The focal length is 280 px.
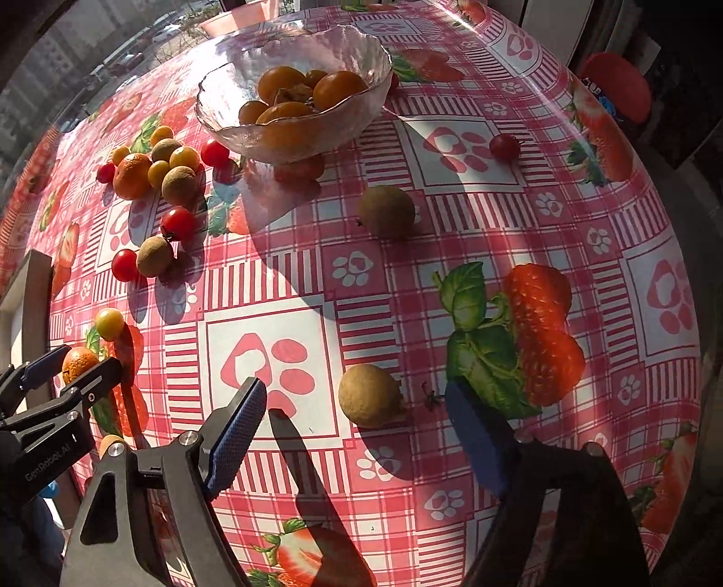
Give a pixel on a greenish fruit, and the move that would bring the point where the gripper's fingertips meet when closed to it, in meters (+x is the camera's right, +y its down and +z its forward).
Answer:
(387, 211), offset (0.013, -0.080, -0.011)

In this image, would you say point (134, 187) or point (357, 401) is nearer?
point (357, 401)

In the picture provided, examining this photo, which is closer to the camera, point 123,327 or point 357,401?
point 357,401

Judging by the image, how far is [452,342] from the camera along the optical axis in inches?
4.83

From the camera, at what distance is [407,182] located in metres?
0.143

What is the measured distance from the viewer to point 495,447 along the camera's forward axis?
0.068 metres

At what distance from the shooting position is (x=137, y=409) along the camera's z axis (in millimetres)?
126

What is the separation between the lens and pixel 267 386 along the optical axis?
0.408 feet

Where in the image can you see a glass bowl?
(361,49)

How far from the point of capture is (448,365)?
4.75 inches

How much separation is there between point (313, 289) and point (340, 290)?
13 mm

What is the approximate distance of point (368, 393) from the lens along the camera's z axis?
0.333ft

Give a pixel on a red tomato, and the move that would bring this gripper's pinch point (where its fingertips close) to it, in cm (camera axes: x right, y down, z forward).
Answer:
(504,147), offset (9.1, -13.5, 0.2)

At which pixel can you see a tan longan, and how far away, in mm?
(370, 396), 101 mm

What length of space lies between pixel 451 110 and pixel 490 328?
15.7 centimetres

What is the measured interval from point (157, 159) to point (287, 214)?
0.126 metres

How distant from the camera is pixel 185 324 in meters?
0.135

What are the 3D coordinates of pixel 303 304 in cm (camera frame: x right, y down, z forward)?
(-2.4, -0.2, 13.2)

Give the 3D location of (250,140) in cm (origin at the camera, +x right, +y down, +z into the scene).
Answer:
(-5.1, -8.2, 11.2)

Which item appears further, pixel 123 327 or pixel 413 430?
pixel 123 327

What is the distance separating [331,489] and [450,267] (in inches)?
4.82
